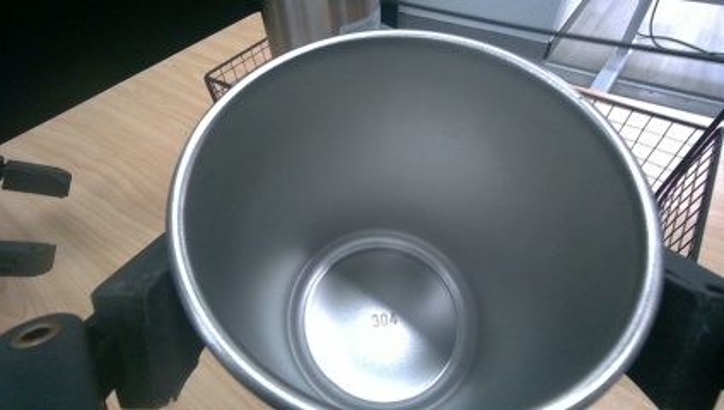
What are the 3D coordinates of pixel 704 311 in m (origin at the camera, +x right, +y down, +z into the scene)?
(0.056, 0.018, 0.060)

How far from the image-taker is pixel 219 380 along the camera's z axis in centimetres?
23.6

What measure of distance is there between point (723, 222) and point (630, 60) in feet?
5.675

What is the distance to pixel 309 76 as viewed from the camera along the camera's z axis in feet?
0.283

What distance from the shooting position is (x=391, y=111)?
9.6cm

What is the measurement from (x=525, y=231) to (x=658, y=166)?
326mm

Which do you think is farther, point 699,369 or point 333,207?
point 333,207

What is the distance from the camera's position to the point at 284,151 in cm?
9.2

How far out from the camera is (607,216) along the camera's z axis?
74mm

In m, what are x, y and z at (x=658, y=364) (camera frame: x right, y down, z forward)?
(0.055, 0.030, 0.068)

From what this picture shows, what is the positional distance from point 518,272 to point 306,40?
218 mm

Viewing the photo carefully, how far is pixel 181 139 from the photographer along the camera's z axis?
0.408 meters

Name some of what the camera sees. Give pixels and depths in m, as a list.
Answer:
- steel cup (385, 322): 0.109 m

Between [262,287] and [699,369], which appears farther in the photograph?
[262,287]

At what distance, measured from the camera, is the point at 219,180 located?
77 millimetres

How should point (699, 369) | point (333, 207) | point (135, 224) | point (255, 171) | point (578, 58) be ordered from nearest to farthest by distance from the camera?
point (699, 369)
point (255, 171)
point (333, 207)
point (135, 224)
point (578, 58)

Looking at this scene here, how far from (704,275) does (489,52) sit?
0.060 m

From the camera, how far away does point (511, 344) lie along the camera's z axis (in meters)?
0.088
